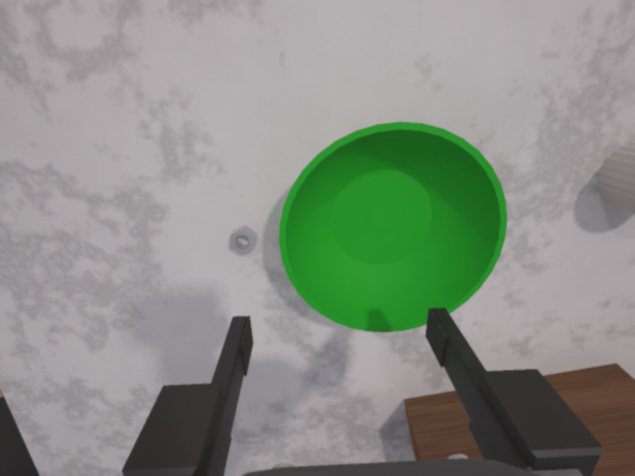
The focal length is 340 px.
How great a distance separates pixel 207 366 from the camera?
0.225 meters

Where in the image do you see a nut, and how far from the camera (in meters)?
(239,245), 0.187 meters

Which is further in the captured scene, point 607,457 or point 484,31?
point 607,457

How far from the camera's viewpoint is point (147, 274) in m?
0.198

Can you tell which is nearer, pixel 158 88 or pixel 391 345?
pixel 158 88

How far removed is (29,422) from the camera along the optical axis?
0.802 ft

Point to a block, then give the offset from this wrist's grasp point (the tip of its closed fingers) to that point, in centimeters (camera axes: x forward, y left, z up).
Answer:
[579,389], offset (8.0, -15.7, -6.1)

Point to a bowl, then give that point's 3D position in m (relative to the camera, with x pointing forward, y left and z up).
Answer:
(392,226), at (0.183, -0.040, 0.006)

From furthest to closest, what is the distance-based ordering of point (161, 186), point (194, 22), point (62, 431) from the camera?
point (62, 431)
point (161, 186)
point (194, 22)

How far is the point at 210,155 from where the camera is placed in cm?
17.1

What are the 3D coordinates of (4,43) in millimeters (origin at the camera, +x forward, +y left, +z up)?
(152, 139, 87)

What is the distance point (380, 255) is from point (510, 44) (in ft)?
0.379

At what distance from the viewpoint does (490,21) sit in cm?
15.0

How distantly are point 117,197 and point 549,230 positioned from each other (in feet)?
0.768

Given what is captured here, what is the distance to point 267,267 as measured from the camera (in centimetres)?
19.6

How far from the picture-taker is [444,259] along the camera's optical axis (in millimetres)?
180

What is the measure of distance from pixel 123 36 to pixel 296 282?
0.135m

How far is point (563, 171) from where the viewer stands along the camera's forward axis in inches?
6.91

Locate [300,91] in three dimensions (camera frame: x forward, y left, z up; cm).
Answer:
(16.0, 0.8, 6.9)

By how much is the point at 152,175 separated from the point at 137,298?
7.8 cm
